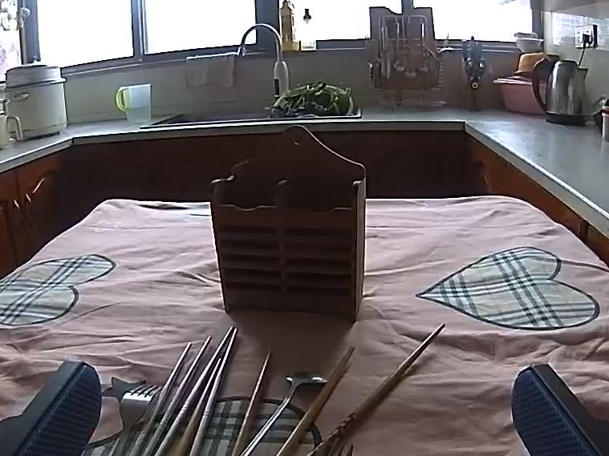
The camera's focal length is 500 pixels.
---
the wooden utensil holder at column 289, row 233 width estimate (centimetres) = 15.3
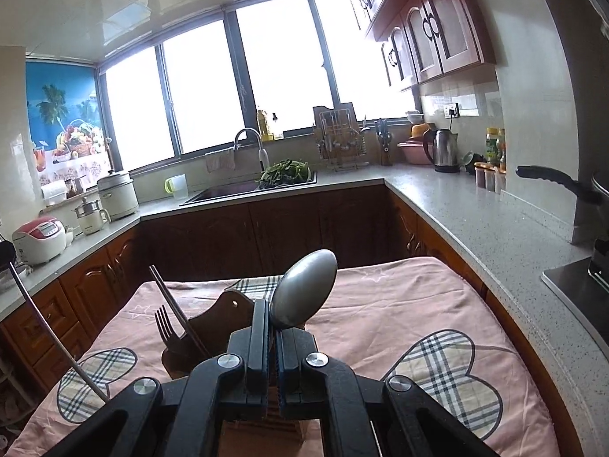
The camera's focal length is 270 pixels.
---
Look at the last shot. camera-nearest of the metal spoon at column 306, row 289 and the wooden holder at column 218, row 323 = metal spoon
